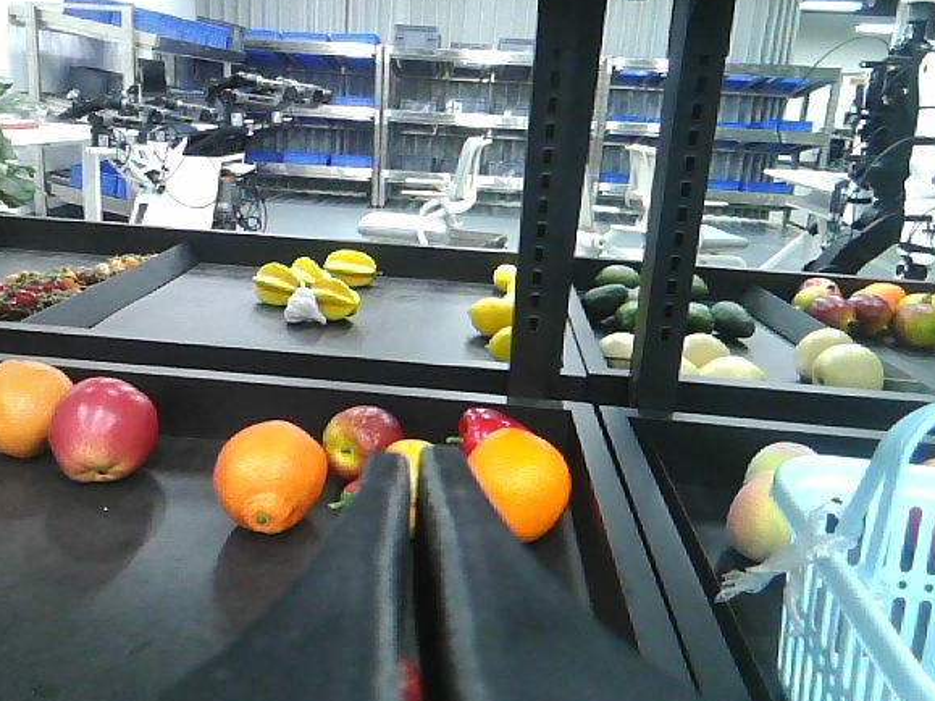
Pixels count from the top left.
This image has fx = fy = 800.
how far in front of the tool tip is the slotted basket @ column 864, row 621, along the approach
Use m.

0.19m

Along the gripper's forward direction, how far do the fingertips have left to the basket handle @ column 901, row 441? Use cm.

23cm

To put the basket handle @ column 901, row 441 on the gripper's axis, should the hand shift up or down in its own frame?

down

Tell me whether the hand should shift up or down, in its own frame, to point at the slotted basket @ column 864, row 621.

down

